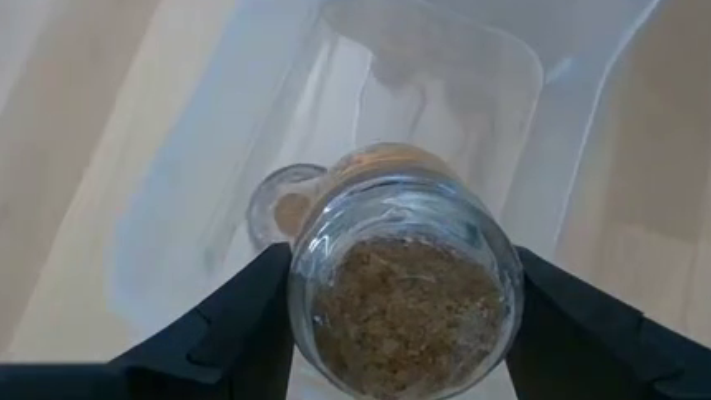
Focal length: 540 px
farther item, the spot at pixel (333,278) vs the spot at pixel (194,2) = spot at pixel (194,2)
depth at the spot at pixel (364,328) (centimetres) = 8.4
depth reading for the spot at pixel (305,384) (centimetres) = 22.7
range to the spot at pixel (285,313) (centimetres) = 8.7
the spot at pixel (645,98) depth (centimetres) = 27.0
